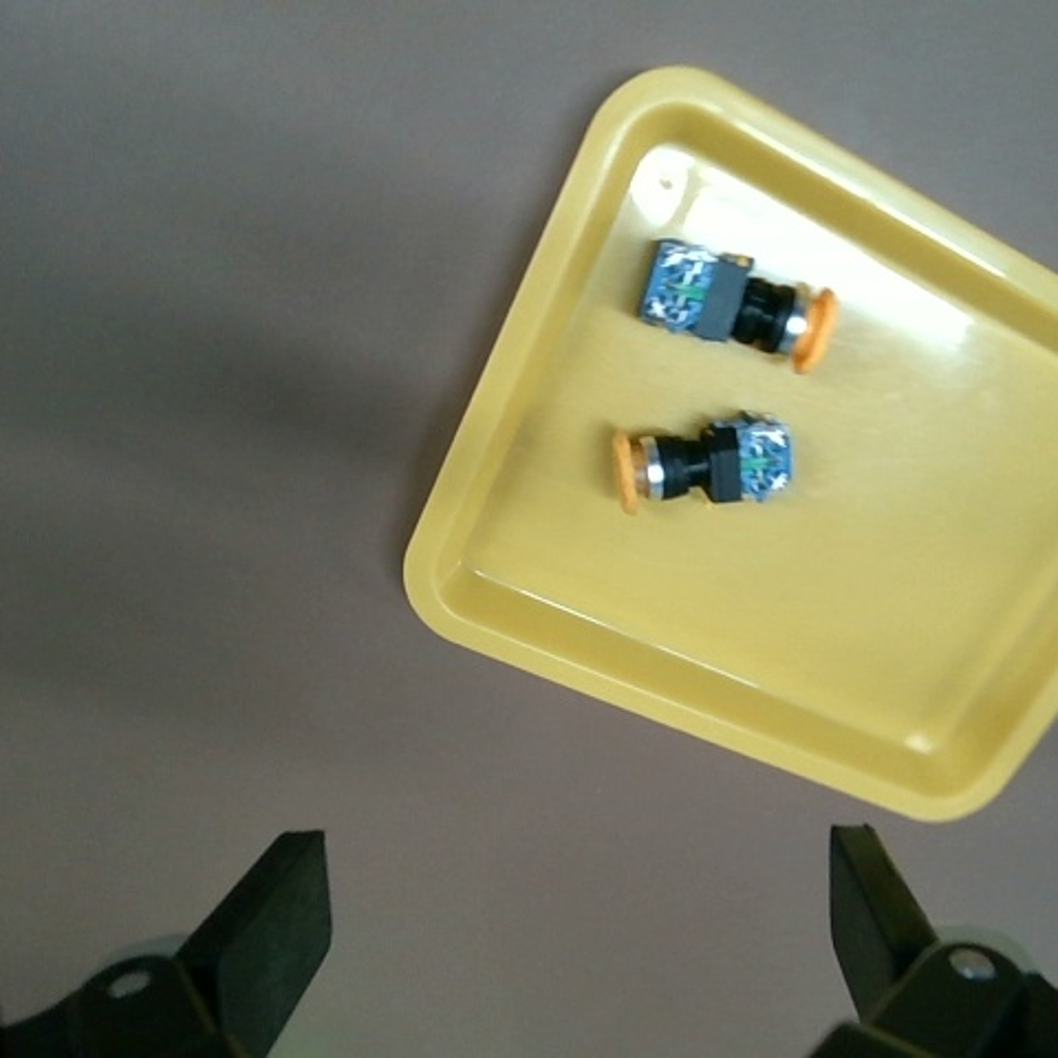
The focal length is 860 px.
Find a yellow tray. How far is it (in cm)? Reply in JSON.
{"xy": [882, 629], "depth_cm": 44.2}
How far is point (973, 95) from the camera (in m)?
0.354
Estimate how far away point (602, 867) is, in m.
0.482
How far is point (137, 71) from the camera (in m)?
0.329
